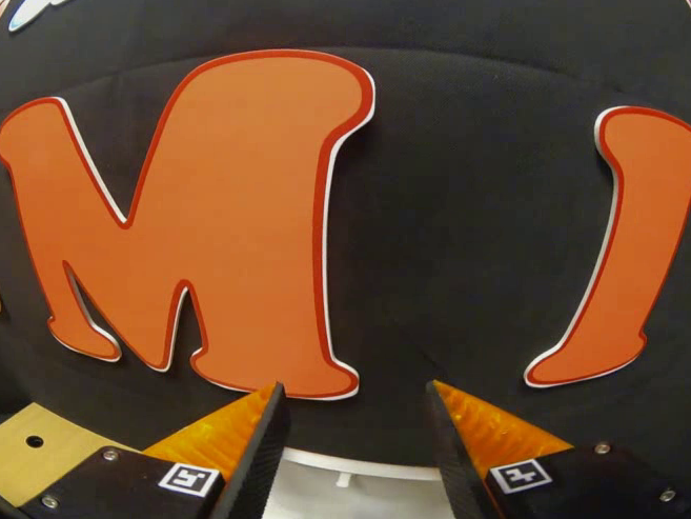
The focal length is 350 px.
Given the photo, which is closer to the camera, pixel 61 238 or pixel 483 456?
pixel 483 456

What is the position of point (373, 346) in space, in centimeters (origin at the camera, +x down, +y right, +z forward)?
(7.4, 2.1, 24.4)

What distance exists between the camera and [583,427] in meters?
0.294

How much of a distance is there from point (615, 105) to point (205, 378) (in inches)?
16.54

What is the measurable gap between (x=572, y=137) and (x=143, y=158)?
0.290m

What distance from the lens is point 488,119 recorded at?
0.176 m

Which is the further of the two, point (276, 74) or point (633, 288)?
point (633, 288)

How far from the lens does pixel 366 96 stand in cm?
17.2

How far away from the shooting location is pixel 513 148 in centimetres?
18.2

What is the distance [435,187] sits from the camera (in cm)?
19.5

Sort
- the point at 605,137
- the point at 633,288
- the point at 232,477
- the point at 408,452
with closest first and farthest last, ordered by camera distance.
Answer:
the point at 232,477 → the point at 605,137 → the point at 633,288 → the point at 408,452

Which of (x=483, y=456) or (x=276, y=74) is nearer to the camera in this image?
(x=483, y=456)

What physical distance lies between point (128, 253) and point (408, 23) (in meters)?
0.263

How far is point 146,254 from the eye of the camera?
215 mm

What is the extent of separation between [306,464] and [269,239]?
0.968 ft

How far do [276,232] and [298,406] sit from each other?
187 millimetres

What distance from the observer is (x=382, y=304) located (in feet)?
0.751

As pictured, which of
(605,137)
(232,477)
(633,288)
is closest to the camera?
(232,477)

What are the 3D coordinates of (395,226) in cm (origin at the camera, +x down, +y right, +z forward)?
(-2.3, 3.1, 20.6)

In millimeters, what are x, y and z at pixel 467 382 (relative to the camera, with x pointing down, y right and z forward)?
(121, 104, 259)

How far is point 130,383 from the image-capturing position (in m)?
0.296

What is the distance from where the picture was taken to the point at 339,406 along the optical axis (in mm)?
276

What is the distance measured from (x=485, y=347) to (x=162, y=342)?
10.54 inches
